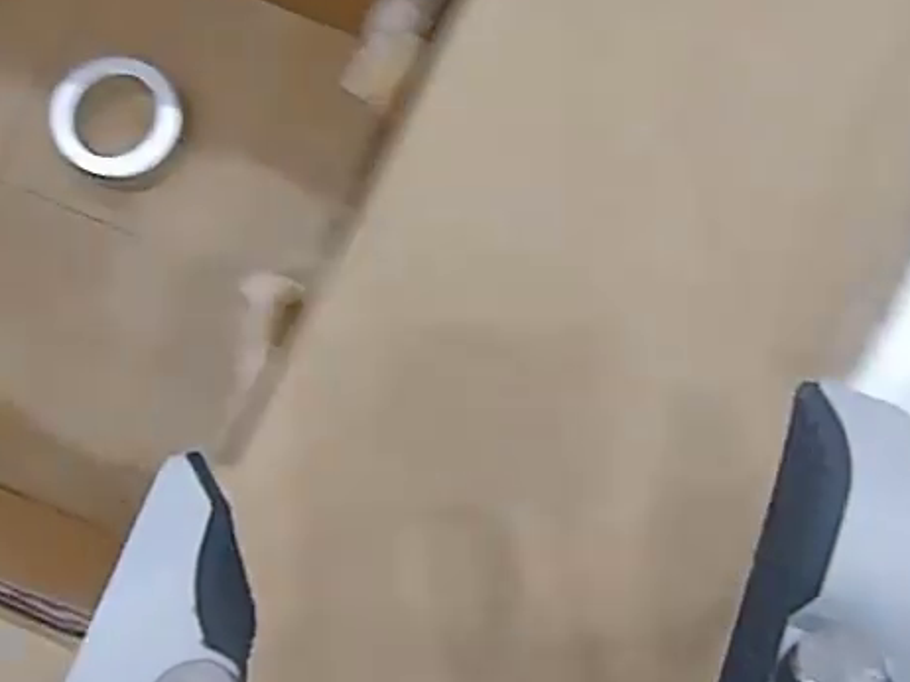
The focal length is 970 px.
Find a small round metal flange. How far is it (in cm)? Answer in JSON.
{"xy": [83, 79], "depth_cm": 38.2}
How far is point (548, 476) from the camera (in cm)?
20.1
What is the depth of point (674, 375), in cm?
19.8
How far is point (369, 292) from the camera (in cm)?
21.6
